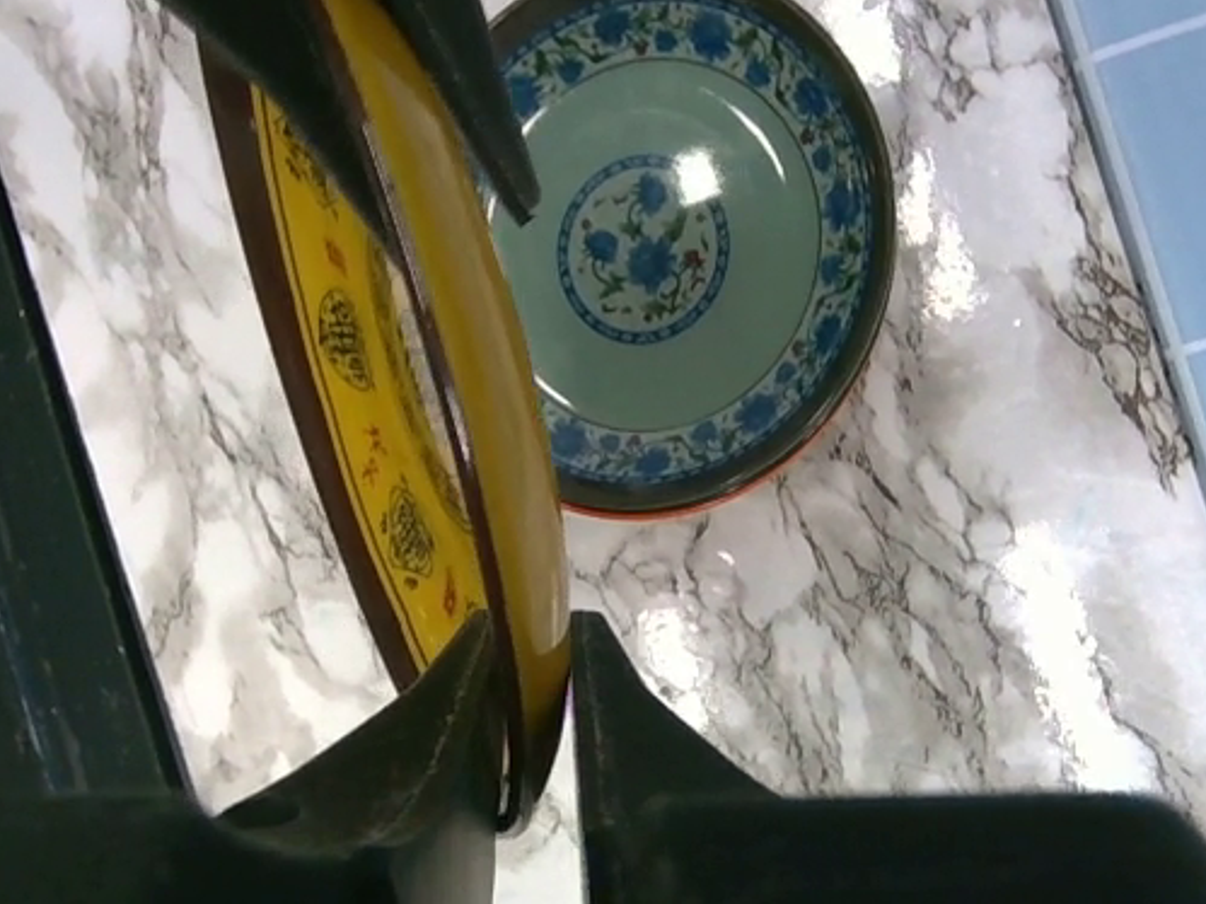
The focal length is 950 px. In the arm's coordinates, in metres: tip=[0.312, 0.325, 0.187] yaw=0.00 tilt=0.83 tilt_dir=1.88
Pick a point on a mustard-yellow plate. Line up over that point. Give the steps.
Mustard-yellow plate: pixel (477, 489)
Spot straight below the gripper: (723, 521)
Gap right in the picture ≈ 0.011 m, ignoring height (the point only appears left of the landing spot because of the viewpoint)
Gap up in the picture ≈ 0.026 m
Picture right, in the arm's axes = (cos(yaw), sin(yaw)) = (cos(0.00), sin(0.00)) = (1.000, 0.000)
Picture up, in the arm's axes = (-sin(yaw), cos(yaw)) = (0.000, 1.000)
Move = gap right × picture right + gap up × picture up = 0.011 × (1.000, 0.000) + 0.026 × (0.000, 1.000) = (0.011, 0.026) m
Goal = tip + move = (0.312, 0.325) + (0.011, 0.026) = (0.323, 0.351) m
Length of the move = √(0.011² + 0.026²) = 0.028 m
Lined up to begin with (within 0.02 m)? 0.028 ≥ 0.02, so no
